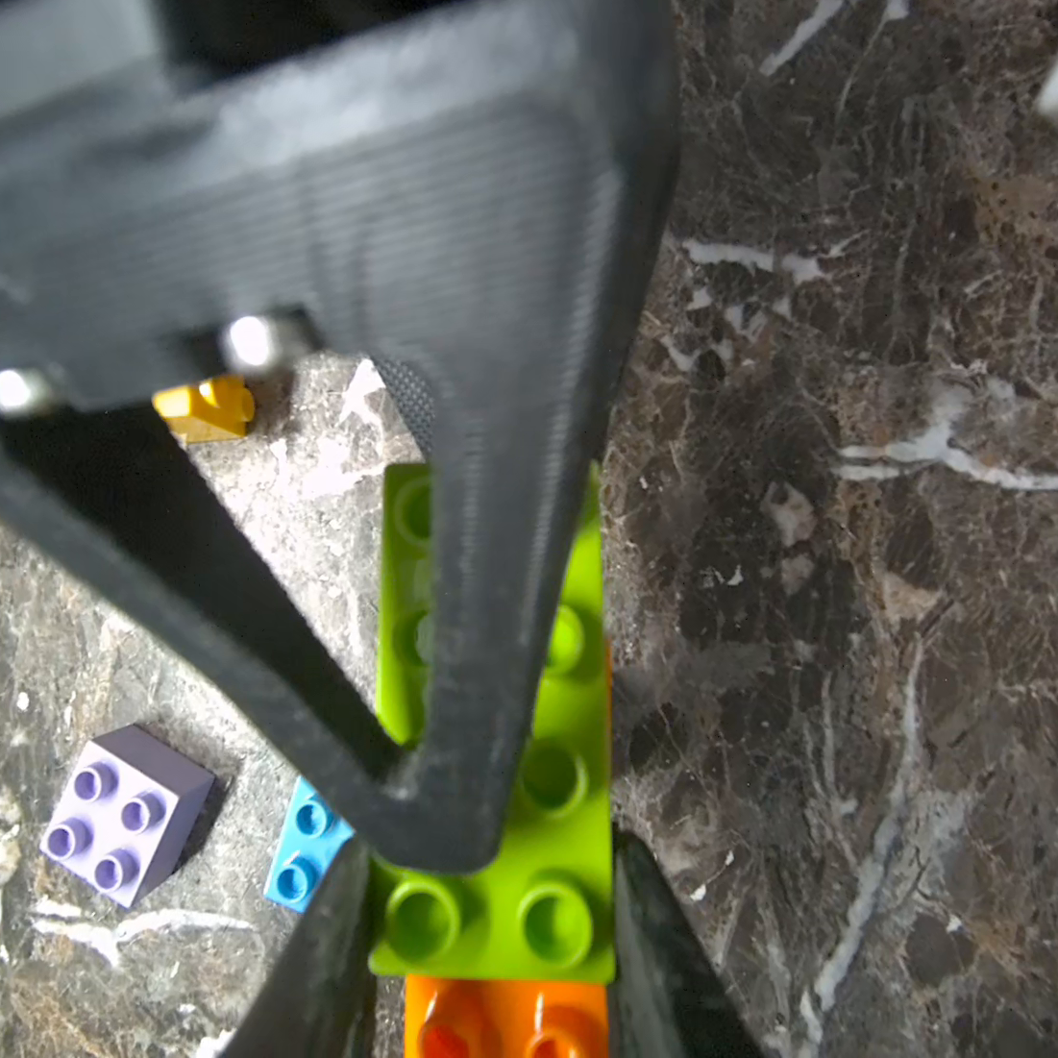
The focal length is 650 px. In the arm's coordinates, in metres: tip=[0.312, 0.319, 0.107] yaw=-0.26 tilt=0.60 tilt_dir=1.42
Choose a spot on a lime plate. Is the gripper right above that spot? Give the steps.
Lime plate: pixel (489, 912)
Where the gripper would land: (484, 867)
Offset right in the image ~ 0.001 m
Offset up in the image ~ -0.001 m
Image right, in the arm's axes = (cos(yaw), sin(yaw)) = (cos(-0.26), sin(-0.26)) = (0.966, -0.257)
Image up, in the arm's axes = (-sin(yaw), cos(yaw)) = (0.257, 0.966)
Move = offset right * image right + offset up * image up = 0.001 * (0.966, -0.257) + (-0.001) * (0.257, 0.966) = (0.001, -0.001) m
New position = tip + move = (0.312, 0.319) + (0.001, -0.001) = (0.313, 0.318) m
Distance to move = sqrt(0.001**2 + (-0.001)**2) = 0.001 m
Lined up (within 0.02 m)? 0.001 < 0.02, so yes
